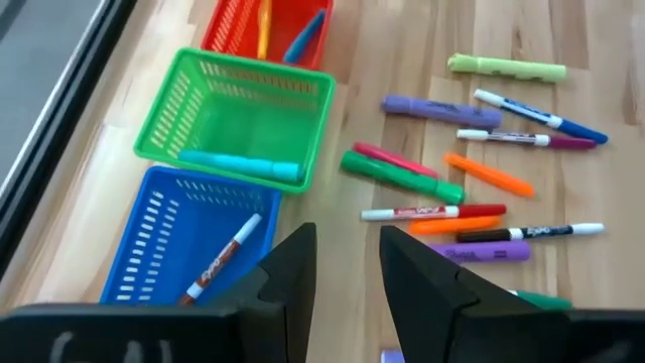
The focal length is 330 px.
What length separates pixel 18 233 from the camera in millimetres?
305

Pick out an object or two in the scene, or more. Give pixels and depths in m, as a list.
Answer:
- blue basket (167, 237): 0.296 m

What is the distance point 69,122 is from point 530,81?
50.3 cm

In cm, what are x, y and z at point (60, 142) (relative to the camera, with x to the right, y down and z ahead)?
(-27.2, -4.4, 33.3)

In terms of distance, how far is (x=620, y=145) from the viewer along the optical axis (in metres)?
0.339

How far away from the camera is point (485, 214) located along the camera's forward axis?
308 millimetres

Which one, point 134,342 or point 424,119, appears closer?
point 134,342

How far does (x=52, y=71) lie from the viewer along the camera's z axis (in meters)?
1.401

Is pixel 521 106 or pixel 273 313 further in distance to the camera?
pixel 521 106

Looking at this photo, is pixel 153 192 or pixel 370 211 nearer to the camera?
pixel 153 192

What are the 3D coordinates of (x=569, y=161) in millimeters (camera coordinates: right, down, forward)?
(253, -24, 333)

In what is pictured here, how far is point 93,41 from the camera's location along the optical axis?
1.202 feet

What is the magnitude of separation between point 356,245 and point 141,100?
279mm

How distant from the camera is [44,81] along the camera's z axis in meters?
1.385

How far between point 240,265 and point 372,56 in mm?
269

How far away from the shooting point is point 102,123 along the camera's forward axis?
0.347m

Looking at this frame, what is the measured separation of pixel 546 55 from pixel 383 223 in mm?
283

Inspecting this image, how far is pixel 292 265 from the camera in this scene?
0.073 metres
